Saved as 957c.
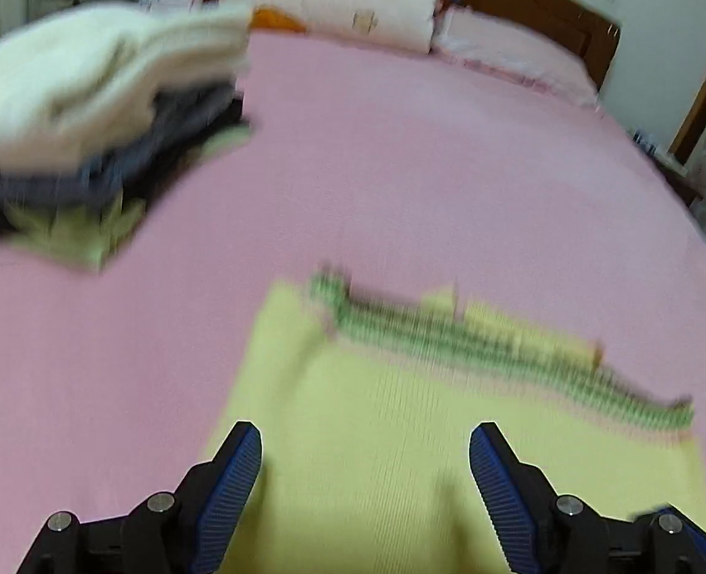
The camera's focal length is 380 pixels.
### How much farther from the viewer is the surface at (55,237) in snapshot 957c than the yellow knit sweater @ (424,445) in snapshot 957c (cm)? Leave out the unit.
5.8

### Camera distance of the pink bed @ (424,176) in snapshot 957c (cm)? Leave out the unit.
39.5

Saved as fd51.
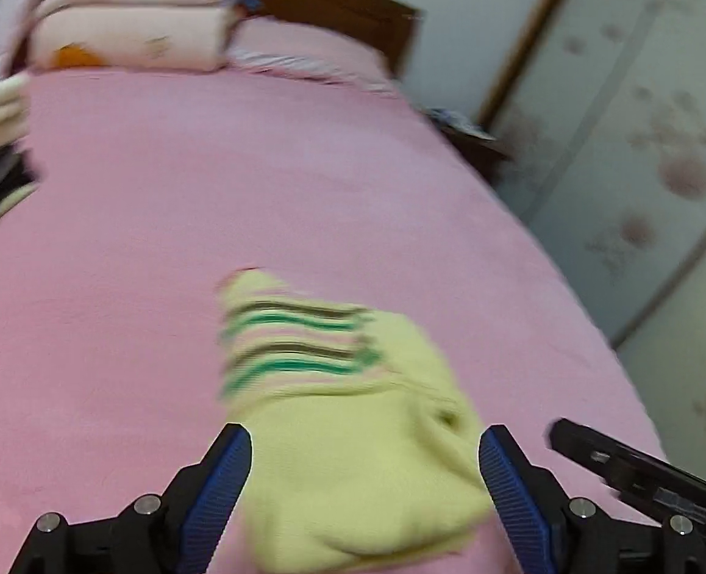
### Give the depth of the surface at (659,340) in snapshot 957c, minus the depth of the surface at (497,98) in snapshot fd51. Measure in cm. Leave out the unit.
-147.0

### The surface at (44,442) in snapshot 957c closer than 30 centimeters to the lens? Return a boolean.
True

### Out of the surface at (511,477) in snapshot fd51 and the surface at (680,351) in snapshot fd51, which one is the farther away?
surface at (680,351) in snapshot fd51

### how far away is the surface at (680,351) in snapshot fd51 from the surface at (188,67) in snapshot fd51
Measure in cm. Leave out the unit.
166.4

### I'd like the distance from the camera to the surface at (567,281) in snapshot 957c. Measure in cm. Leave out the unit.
31.6

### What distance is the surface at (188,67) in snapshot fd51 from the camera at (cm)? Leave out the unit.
87.9

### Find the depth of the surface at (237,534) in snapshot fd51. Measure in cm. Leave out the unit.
19.1

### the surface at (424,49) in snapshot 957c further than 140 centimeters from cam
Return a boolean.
False

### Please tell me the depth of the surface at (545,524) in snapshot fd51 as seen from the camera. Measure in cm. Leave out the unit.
6.1

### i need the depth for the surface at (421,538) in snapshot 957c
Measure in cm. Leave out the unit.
14.6

